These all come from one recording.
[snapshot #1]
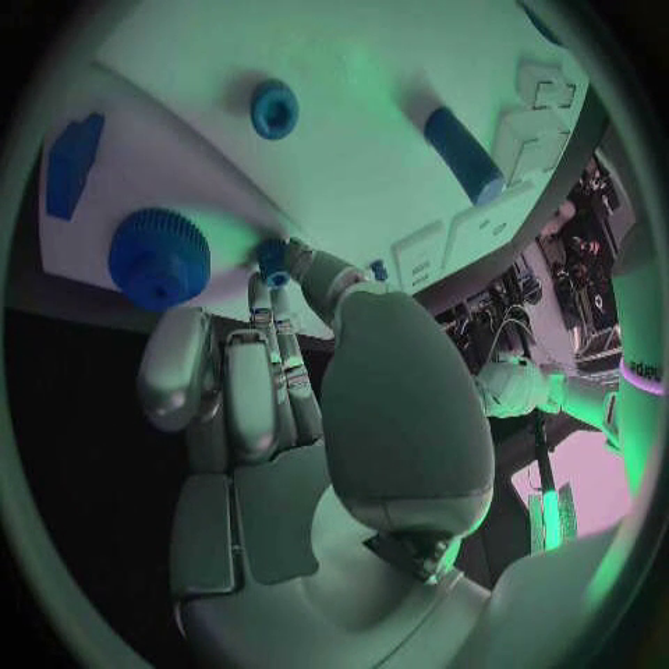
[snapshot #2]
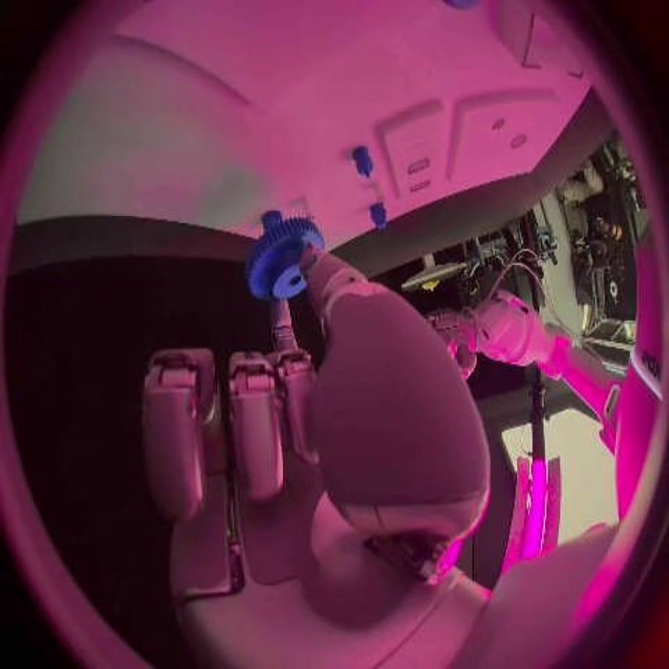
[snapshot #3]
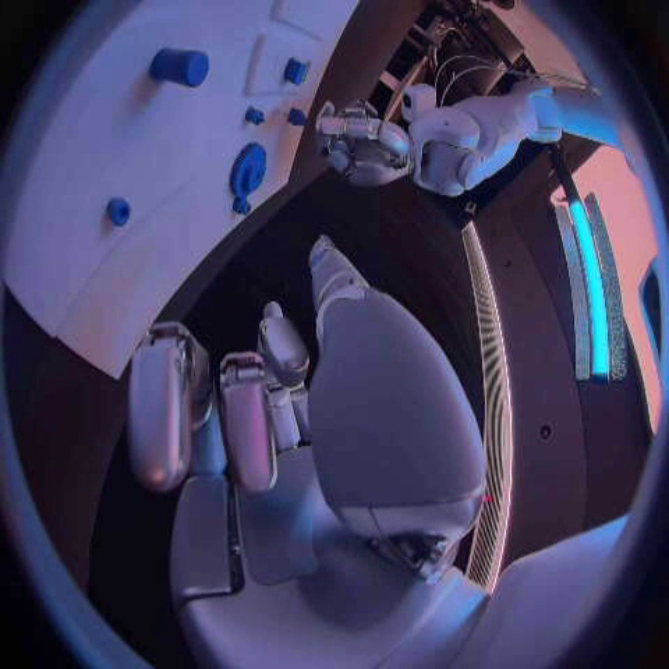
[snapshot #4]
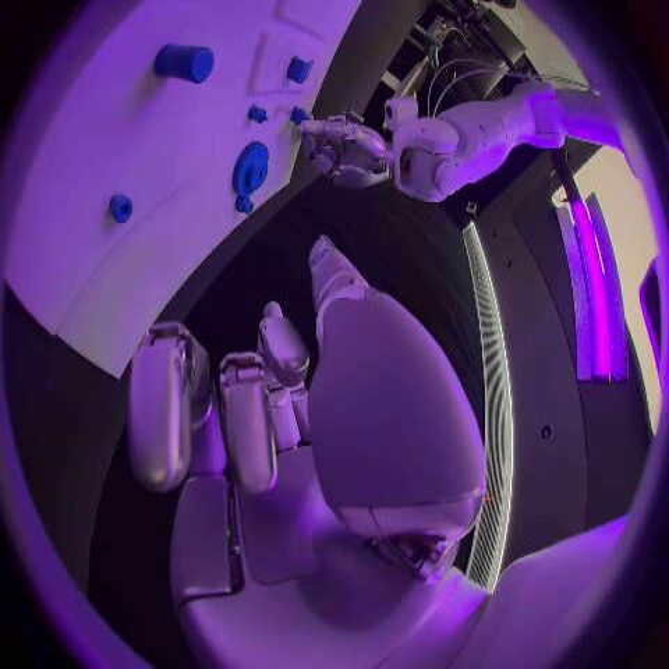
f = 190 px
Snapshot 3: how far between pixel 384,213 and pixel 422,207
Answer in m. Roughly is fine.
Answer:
0.70 meters
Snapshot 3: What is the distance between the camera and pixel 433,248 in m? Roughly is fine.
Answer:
1.32 meters
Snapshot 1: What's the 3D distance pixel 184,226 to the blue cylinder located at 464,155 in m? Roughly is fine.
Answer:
0.13 meters
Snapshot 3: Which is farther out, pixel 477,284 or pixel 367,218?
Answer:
pixel 477,284
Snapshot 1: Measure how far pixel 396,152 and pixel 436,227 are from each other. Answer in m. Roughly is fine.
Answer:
0.10 meters
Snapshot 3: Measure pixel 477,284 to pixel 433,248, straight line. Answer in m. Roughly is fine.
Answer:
0.61 meters
